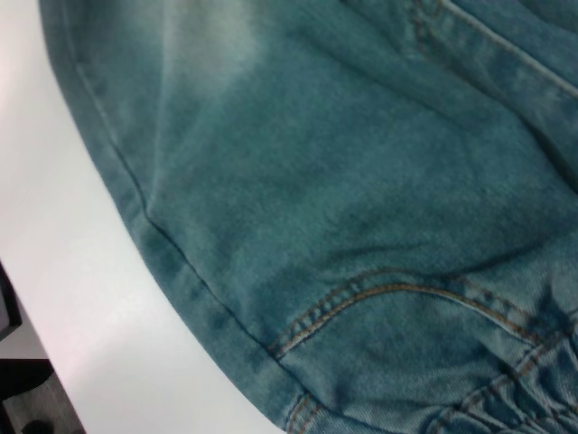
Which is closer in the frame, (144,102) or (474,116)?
(474,116)

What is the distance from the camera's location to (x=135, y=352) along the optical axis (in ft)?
0.978

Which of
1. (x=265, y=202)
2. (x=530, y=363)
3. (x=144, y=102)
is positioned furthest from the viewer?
(x=144, y=102)

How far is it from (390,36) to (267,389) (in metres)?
0.179

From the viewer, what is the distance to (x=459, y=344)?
0.750ft

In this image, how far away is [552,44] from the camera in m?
0.233

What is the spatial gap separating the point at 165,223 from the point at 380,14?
0.158 m

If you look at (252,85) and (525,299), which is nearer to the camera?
(525,299)

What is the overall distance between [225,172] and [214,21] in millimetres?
91

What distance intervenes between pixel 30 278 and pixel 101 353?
0.079 metres

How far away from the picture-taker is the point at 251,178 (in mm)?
287

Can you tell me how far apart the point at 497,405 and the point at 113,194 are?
23.5 cm

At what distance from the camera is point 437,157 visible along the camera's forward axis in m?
0.245

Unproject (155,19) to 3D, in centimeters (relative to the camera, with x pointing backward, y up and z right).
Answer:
(-34.2, 12.3, -8.6)

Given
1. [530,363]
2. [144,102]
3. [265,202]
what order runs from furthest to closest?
[144,102], [265,202], [530,363]

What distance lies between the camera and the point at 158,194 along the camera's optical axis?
31.1 centimetres

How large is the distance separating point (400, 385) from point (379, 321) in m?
0.028

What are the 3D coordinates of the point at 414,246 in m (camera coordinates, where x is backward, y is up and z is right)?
(-0.245, -0.012, 0.053)

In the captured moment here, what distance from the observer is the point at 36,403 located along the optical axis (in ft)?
4.074

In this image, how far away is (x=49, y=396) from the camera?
1.225m

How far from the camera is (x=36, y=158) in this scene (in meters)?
0.367

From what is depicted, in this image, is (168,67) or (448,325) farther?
(168,67)

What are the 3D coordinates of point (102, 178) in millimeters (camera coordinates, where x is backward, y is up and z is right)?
(-335, 24, -117)
